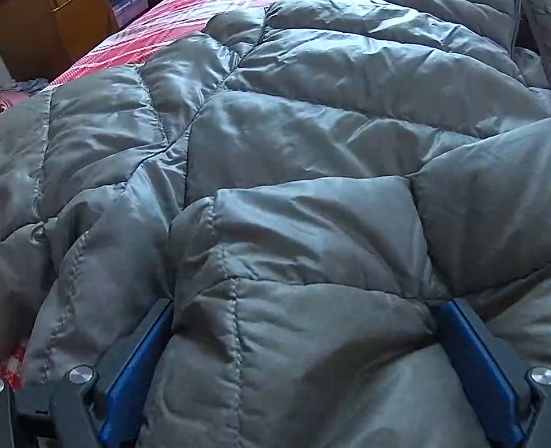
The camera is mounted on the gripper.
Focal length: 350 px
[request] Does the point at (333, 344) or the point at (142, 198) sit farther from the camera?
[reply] point at (142, 198)
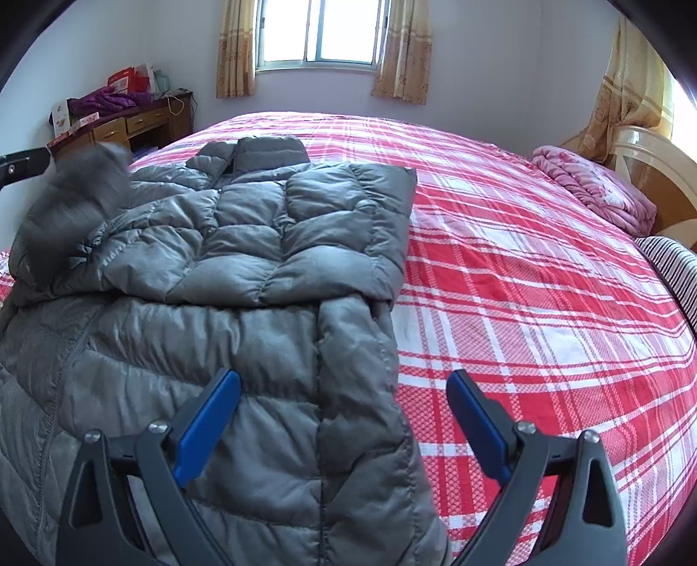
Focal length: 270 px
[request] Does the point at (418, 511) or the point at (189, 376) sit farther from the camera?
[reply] point at (189, 376)
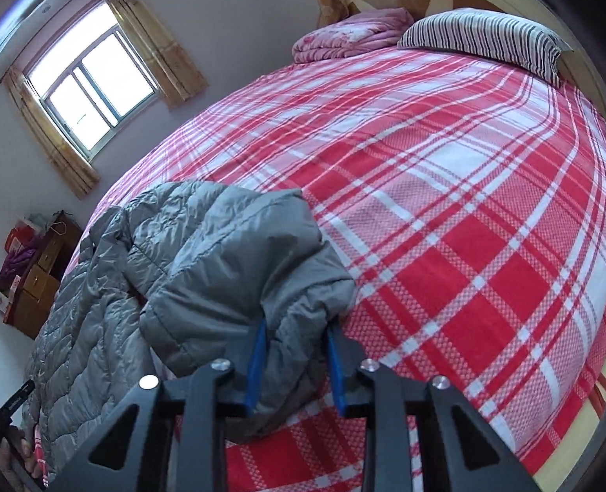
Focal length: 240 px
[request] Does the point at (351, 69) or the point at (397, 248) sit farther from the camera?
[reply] point at (351, 69)
